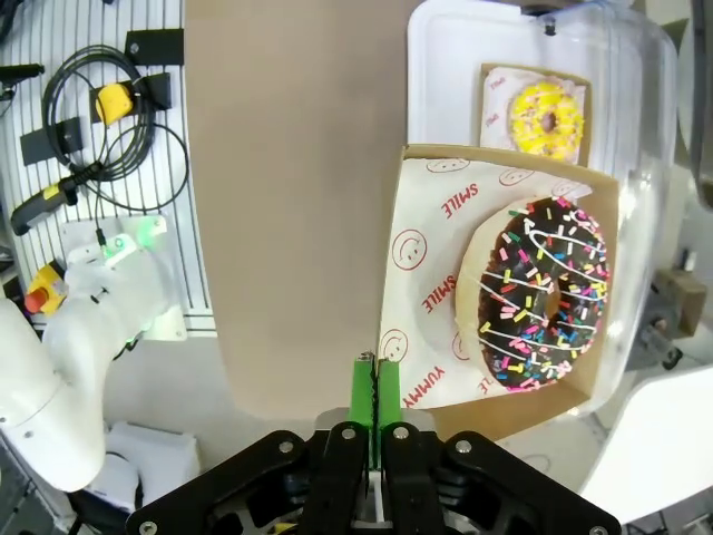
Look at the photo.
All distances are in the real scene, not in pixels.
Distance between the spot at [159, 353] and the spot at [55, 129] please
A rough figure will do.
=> ~53 inches
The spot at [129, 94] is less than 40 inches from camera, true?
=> yes
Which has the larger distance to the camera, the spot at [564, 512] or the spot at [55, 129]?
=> the spot at [55, 129]
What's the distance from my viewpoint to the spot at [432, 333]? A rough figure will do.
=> ~7 inches
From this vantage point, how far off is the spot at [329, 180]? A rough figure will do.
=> ~18 inches
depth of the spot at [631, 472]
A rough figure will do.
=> ~30 inches
